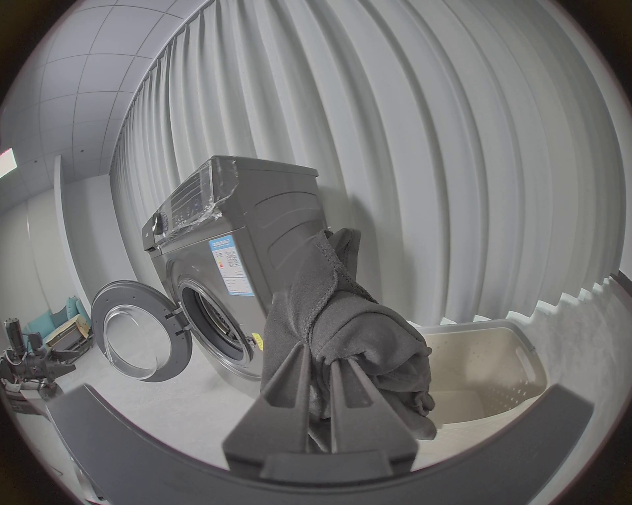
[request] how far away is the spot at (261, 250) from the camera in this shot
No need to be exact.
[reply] roughly 0.29 m
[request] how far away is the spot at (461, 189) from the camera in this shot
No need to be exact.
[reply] roughly 0.52 m
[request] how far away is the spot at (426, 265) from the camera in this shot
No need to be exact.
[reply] roughly 0.67 m
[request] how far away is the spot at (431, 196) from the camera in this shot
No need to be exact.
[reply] roughly 0.56 m
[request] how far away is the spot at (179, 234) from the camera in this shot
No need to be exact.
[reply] roughly 0.31 m
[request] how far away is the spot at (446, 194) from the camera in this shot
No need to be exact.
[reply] roughly 0.56 m
